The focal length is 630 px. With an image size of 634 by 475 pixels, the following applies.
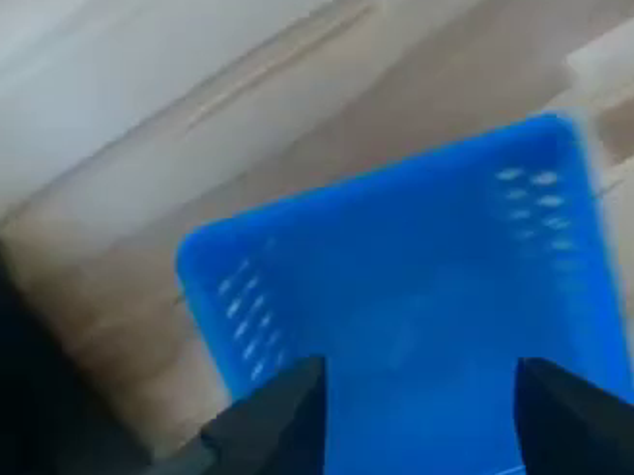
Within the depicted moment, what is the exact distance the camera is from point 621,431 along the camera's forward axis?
0.071 metres

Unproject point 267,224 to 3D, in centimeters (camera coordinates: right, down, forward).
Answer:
(-1.3, -0.3, 17.3)

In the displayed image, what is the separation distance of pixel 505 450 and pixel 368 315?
3.25 inches

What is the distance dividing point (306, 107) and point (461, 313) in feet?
0.309

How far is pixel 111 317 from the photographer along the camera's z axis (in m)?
0.234

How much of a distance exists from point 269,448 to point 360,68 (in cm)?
17.0

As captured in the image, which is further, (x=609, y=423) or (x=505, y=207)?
(x=505, y=207)

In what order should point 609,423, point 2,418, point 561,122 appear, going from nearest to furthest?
1. point 609,423
2. point 561,122
3. point 2,418

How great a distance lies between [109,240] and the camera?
0.749 feet

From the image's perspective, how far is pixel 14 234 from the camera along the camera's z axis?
0.228 m

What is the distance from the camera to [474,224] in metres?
0.224

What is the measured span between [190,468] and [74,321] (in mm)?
184

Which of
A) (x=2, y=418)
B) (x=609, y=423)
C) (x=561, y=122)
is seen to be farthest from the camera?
(x=2, y=418)

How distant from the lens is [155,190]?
0.738 feet

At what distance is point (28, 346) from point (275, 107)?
114mm

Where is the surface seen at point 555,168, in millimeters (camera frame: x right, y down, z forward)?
(67, -19, 171)

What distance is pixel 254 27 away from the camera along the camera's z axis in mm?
215

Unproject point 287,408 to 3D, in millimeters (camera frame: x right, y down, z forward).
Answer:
(-4, 22, 81)

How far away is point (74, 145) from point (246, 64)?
0.064 meters

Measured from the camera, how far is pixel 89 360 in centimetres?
23.7

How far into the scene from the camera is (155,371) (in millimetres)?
238

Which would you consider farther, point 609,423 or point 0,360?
point 0,360

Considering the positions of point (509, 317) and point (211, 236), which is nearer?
point (211, 236)
